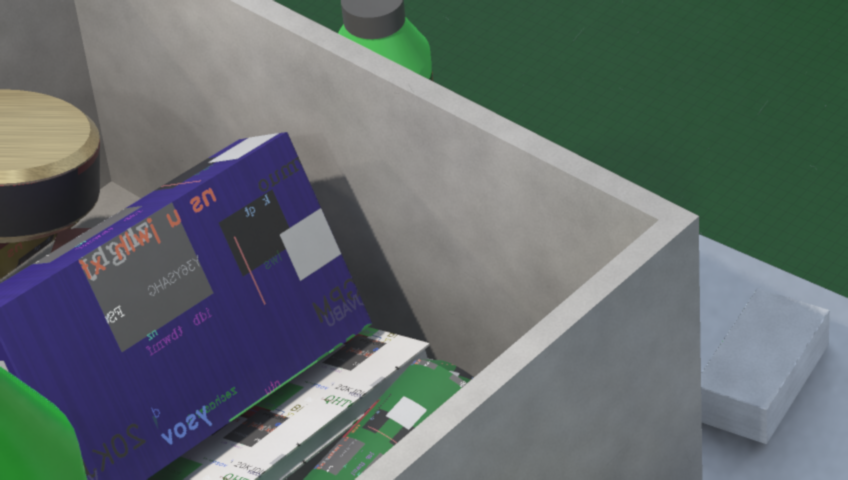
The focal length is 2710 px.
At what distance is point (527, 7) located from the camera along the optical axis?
8.797 feet

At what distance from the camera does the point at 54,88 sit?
131.2 cm

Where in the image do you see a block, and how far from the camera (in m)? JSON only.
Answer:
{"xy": [762, 364], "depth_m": 1.212}

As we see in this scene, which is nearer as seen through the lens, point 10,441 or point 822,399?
point 10,441

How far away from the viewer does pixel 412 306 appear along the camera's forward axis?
4.057ft

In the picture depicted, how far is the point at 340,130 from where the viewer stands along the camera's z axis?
3.923ft

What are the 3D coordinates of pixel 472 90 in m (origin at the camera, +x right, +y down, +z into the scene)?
(0.046, -0.143, 2.591)

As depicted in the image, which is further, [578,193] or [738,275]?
[738,275]

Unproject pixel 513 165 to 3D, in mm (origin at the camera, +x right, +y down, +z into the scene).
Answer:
(37, -31, 1118)

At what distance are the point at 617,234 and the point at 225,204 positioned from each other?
0.565 ft

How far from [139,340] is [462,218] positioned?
0.151 m

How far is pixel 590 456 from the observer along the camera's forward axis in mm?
1084

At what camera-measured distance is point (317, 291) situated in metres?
1.178

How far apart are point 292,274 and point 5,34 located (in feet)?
0.672

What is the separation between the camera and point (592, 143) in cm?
251.9

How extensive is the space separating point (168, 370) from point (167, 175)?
22.1 cm

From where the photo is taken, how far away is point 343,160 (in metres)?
1.208

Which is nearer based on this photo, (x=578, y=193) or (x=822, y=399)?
(x=578, y=193)
